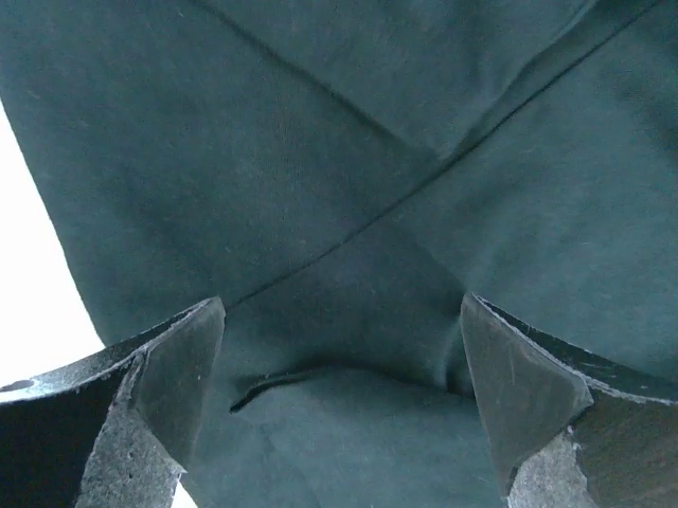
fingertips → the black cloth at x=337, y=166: 5.0 centimetres.
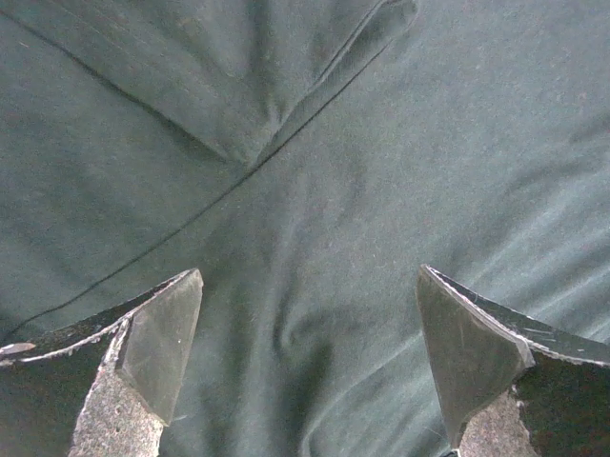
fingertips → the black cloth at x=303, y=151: 6.2 centimetres.
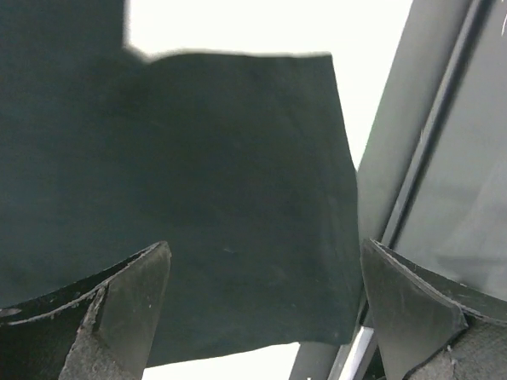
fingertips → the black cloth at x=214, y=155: 6.7 centimetres.
